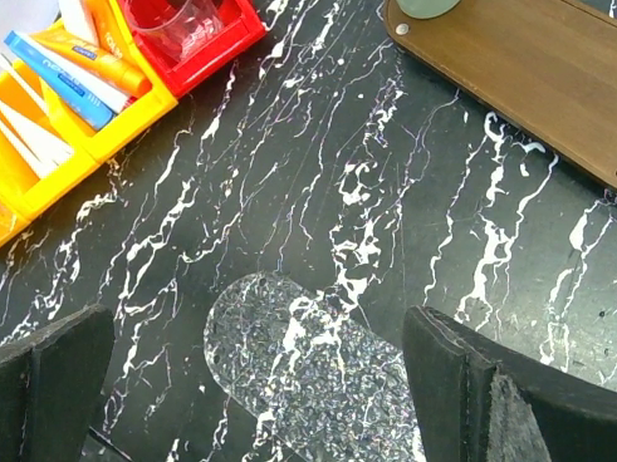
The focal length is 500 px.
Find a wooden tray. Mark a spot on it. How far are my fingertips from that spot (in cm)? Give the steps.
Where the fingertips would meet: pixel (256, 314), depth: about 14.9 cm
Wooden tray: pixel (582, 80), depth: about 35.8 cm
Ahead = object depth - fingertip depth = 35.8 - 14.9 = 20.9 cm
Right of the fingertips: about 22.7 cm
Down from the fingertips: about -14.7 cm
Total distance = sqrt(ahead^2 + right^2 + down^2) = sqrt(20.9^2 + 22.7^2 + (-14.7)^2) = 34.2 cm
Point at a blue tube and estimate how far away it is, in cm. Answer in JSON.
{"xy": [79, 99], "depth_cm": 54.4}
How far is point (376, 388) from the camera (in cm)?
39.4
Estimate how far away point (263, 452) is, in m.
0.42
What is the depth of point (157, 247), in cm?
53.3
